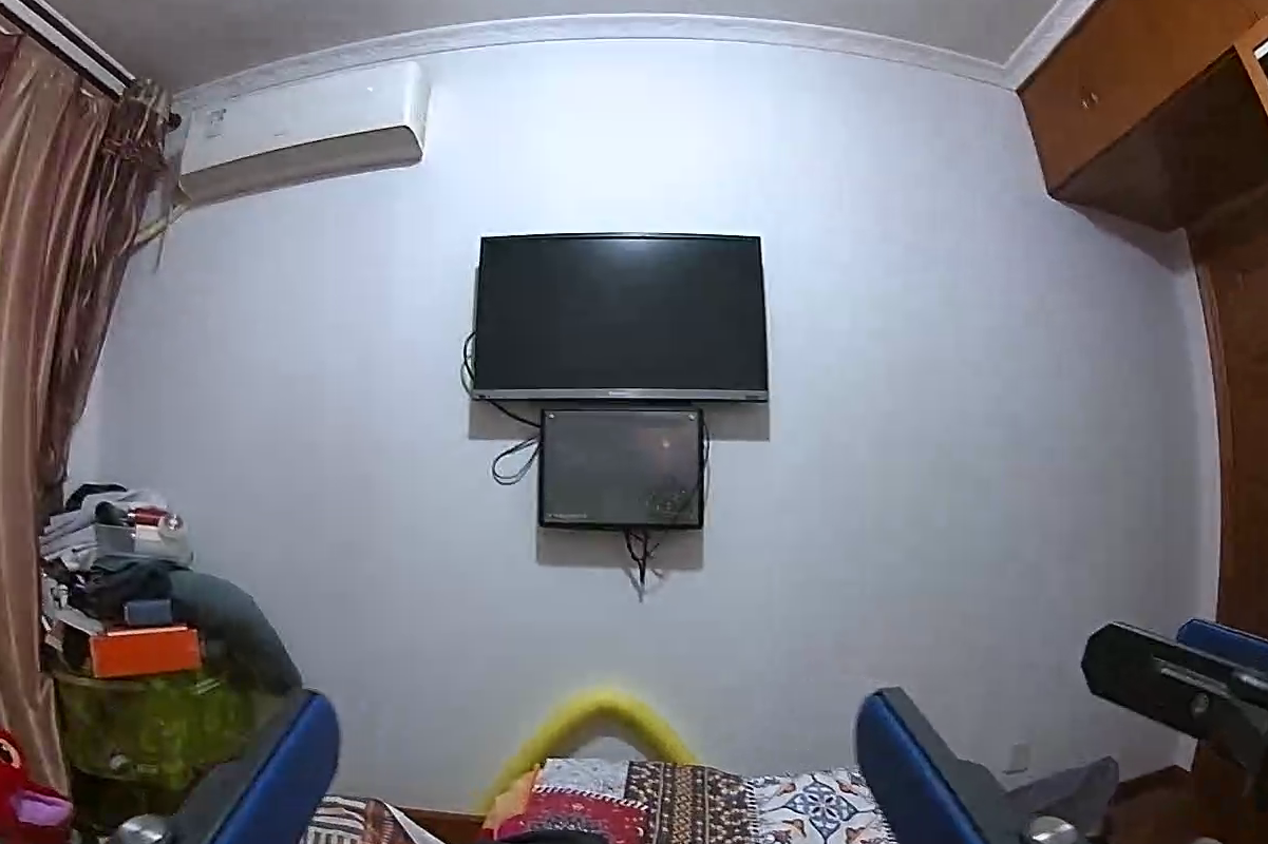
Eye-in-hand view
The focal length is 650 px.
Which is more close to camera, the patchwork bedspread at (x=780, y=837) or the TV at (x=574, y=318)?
The patchwork bedspread.
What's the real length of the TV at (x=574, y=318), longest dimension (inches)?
28.5 in.
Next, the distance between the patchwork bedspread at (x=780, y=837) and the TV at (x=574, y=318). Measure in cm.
123.6 cm.
